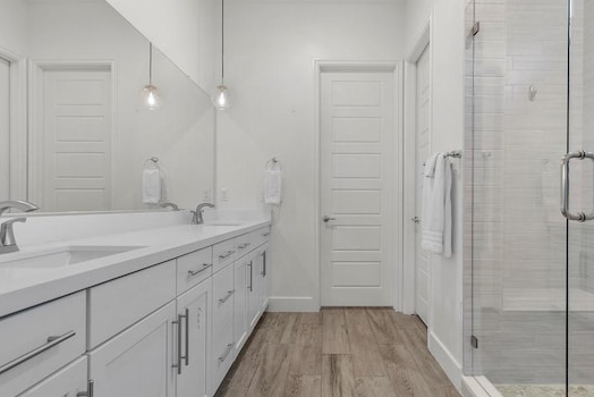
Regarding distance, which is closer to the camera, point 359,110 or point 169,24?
point 169,24

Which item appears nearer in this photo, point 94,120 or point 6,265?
point 6,265

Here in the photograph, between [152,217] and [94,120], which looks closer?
[94,120]

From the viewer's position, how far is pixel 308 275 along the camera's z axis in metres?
3.26

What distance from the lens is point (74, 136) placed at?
1.63 metres

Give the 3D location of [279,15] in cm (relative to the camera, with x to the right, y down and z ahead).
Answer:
(-15, -172, 332)

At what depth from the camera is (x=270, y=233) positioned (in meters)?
3.30

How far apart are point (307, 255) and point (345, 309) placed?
0.62 metres

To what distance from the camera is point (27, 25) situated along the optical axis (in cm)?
138

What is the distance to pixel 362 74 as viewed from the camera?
3.33 m

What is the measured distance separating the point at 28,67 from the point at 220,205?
2.04 m

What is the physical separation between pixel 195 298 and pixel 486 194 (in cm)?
151

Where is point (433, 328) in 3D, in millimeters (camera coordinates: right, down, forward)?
(920, 872, 2262)

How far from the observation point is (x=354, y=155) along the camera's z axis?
3.32 m

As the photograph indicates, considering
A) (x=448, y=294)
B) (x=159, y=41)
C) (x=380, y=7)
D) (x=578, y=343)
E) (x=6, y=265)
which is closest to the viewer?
(x=6, y=265)

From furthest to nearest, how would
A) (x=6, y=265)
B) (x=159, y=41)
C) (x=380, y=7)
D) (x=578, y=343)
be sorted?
(x=380, y=7) → (x=159, y=41) → (x=578, y=343) → (x=6, y=265)

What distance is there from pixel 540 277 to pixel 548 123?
0.75 meters

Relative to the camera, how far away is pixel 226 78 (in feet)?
11.1

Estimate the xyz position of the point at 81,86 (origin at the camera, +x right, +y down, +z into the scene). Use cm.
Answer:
(-95, -50, 164)

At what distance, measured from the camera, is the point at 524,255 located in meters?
1.67

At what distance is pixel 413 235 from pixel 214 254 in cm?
204

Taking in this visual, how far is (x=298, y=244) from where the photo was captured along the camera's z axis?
3.27 m

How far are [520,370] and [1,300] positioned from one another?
202 cm
